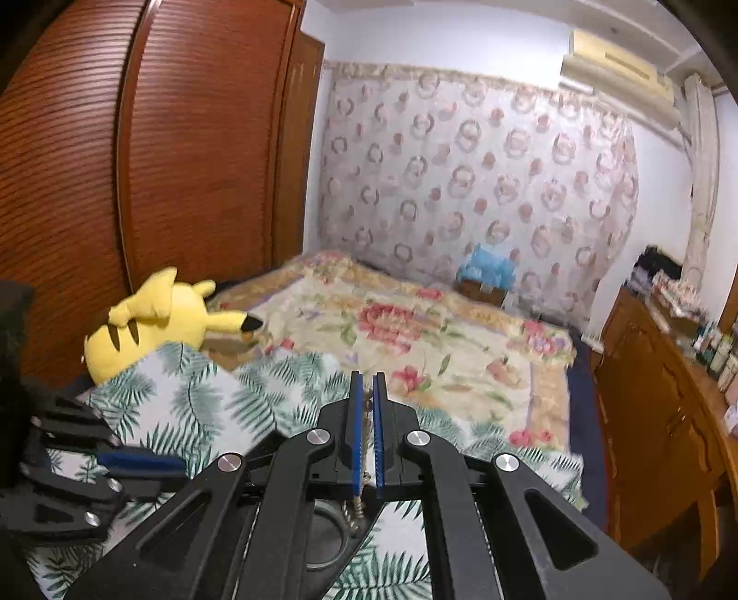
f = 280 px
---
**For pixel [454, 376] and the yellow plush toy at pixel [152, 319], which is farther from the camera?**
pixel [454, 376]

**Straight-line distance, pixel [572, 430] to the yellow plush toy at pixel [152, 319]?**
approximately 123.2 cm

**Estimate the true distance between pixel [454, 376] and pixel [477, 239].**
approximately 125.5 cm

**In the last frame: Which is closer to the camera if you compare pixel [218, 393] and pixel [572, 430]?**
pixel [218, 393]

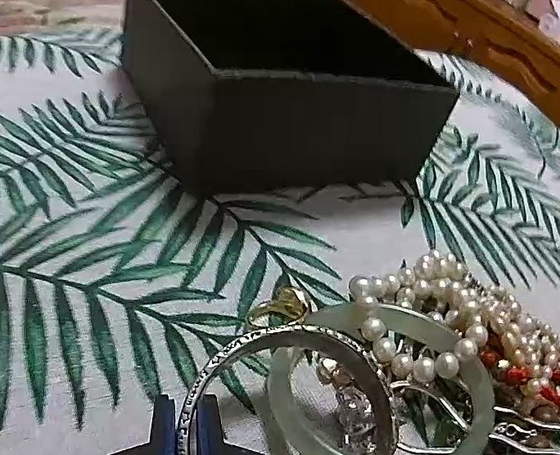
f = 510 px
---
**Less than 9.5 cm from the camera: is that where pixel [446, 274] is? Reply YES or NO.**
NO

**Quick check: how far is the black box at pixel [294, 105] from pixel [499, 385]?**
approximately 12.2 cm

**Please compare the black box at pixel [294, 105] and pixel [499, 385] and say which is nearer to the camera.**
pixel [499, 385]

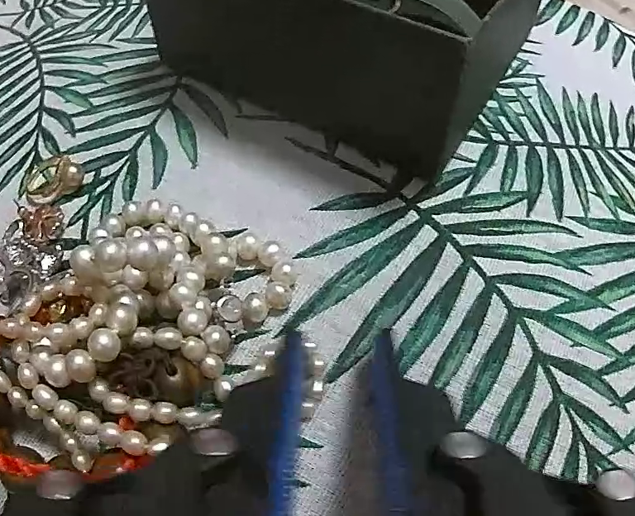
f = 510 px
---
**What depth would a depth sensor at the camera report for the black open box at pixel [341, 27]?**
approximately 13.3 cm

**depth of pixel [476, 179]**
approximately 16.6 cm

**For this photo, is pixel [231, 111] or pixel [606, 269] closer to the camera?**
pixel [606, 269]

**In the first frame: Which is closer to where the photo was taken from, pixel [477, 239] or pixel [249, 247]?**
pixel [249, 247]

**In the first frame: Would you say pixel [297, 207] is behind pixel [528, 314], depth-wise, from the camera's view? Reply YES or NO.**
YES

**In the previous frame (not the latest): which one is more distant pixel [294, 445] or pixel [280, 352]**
pixel [280, 352]

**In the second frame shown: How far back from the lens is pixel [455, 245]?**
approximately 23.4 cm

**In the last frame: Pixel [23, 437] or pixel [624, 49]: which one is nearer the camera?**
pixel [23, 437]

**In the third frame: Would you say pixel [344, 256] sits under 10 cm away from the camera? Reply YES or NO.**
NO

